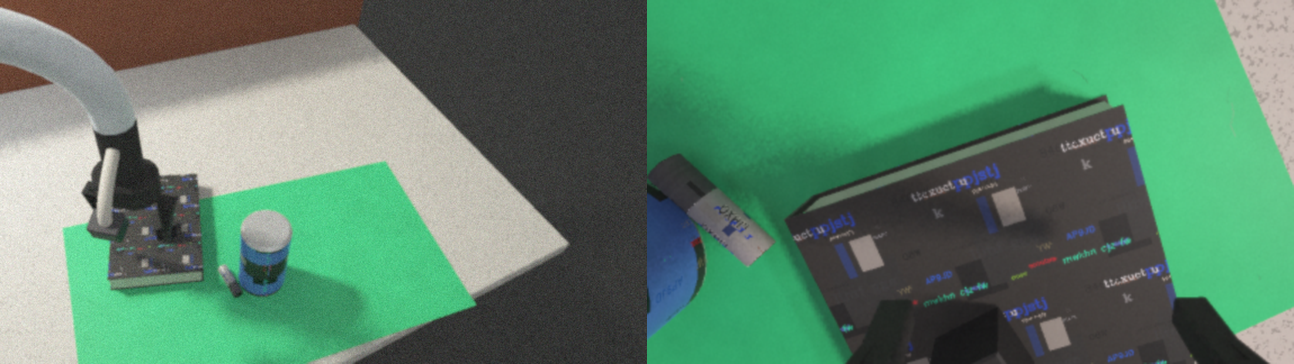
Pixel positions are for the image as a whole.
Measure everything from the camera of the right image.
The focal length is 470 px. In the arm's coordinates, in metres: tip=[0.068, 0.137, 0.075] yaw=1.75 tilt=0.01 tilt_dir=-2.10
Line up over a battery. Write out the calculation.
Battery: at (711, 207)
Going straight down, the gripper lands at: (1033, 244)
Gap right in the image ≈ -0.122 m
Gap up in the image ≈ 0.009 m
Image right, in the arm's axes = (cos(yaw), sin(yaw)) = (cos(1.75), sin(1.75)) = (-0.178, 0.984)
Image up, in the arm's axes = (-sin(yaw), cos(yaw)) = (-0.984, -0.178)
Move = gap right * image right + gap up * image up = -0.122 * (-0.178, 0.984) + 0.009 * (-0.984, -0.178) = (0.013, -0.122) m
New position = tip + move = (0.068, 0.137) + (0.013, -0.122) = (0.081, 0.015) m
Length of the move = sqrt(0.013^2 + (-0.122)^2) = 0.123 m
Lined up already (within 0.02 m)? 0.123 >= 0.02, so no
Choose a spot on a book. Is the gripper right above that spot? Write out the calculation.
Book: at (1029, 259)
Going straight down, the gripper lands at: (1033, 244)
Gap right in the image ≈ -0.001 m
Gap up in the image ≈ -0.006 m
Image right, in the arm's axes = (cos(yaw), sin(yaw)) = (cos(1.75), sin(1.75)) = (-0.178, 0.984)
Image up, in the arm's axes = (-sin(yaw), cos(yaw)) = (-0.984, -0.178)
Move = gap right * image right + gap up * image up = -0.001 * (-0.178, 0.984) + (-0.006) * (-0.984, -0.178) = (0.006, 0.000) m
New position = tip + move = (0.068, 0.137) + (0.006, 0.000) = (0.074, 0.137) m
Length of the move = sqrt(0.006^2 + 0.000^2) = 0.006 m
Lined up (within 0.02 m)? 0.006 < 0.02, so yes
